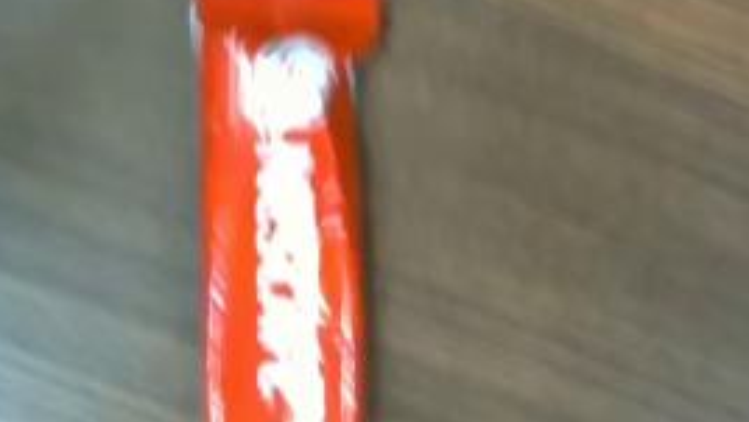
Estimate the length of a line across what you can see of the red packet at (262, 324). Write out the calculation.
Real size ≈ 3.0 cm
Opposite edges: (205, 324), (361, 324)
Size in pixels = 361 − 205 = 156 px
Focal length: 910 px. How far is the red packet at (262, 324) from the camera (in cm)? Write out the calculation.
Distance = focal length × real size / size in pixels = 910 × 3.0 / 156 = 17.5 cm
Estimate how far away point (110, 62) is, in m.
0.18
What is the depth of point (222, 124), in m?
0.17
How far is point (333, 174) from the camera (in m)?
0.17
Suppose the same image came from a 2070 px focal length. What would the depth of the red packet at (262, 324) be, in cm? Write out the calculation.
Distance = focal length × real size / size in pixels = 2070 × 3.0 / 156 = 39.8 cm
